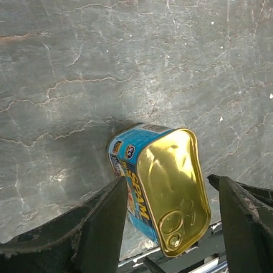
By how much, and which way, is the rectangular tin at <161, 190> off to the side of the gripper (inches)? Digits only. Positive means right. -0.3
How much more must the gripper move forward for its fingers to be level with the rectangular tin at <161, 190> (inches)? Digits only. 0.9
